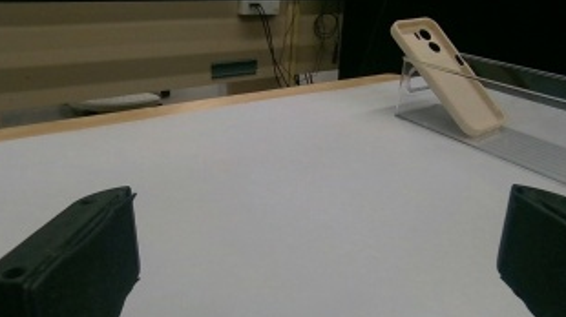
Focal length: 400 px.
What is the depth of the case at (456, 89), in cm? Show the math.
Physical size ≈ 17.3 cm
Edge pixels: (404, 20), (488, 132)
Apparent size = √((488 − 404)² + (132 − 20)²) = 140 px
Distance from the camera = focal length × physical size ÷ apparent size = 400 × 17.3 ÷ 140 = 49.4 cm
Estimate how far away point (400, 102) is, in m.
0.491
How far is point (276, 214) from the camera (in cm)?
29.7
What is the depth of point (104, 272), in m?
0.075
